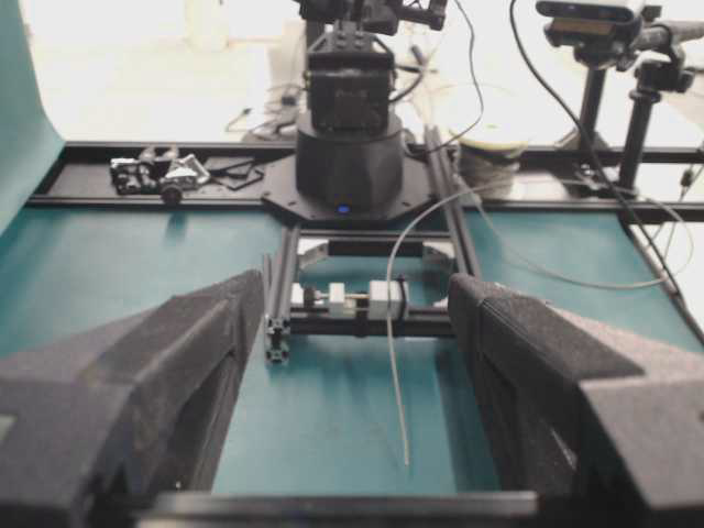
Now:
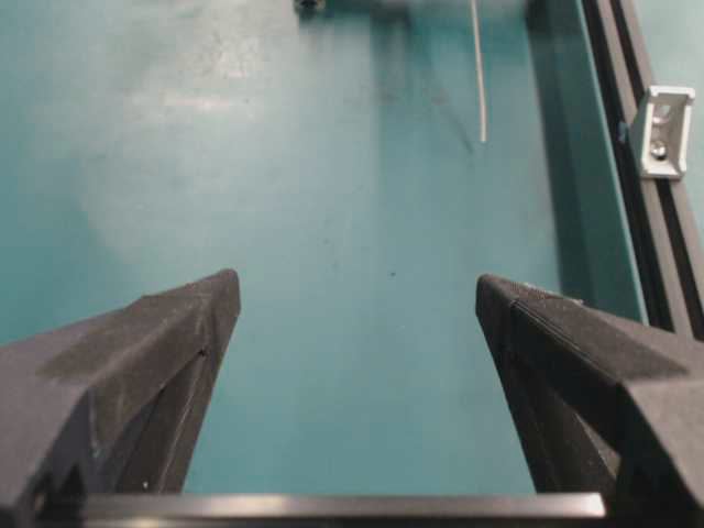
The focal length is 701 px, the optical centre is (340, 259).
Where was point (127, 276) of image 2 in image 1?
out of view
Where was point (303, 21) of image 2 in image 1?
[272, 375]
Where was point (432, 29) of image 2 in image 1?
[368, 377]
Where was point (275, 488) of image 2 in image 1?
out of view
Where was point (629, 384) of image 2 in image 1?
on the gripper
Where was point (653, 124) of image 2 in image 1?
hidden
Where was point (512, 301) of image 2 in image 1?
on the gripper
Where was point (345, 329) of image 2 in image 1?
out of view
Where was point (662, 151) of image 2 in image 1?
hidden
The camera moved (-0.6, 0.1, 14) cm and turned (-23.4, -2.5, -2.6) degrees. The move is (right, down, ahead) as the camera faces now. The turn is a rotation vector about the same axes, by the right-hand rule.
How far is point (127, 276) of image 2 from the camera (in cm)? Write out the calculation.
In image 1: out of view, so can't triangulate
Depth by eye ≈ 30.0 cm
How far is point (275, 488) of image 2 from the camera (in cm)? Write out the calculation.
In image 1: out of view, so can't triangulate
Depth by eye ≈ 25.0 cm
